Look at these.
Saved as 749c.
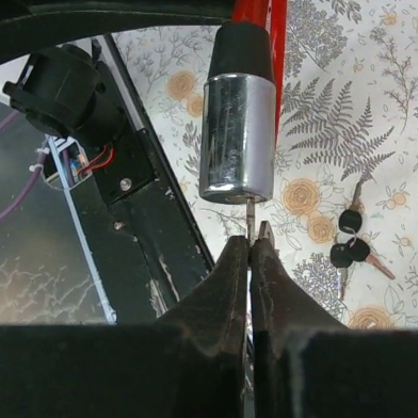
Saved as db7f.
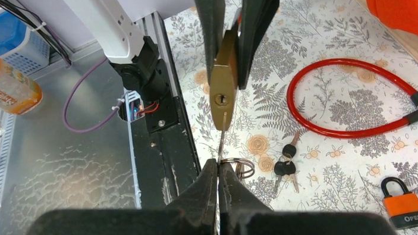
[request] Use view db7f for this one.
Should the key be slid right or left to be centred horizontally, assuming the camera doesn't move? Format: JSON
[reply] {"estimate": "left"}
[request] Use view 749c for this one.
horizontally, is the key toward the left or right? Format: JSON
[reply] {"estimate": "right"}
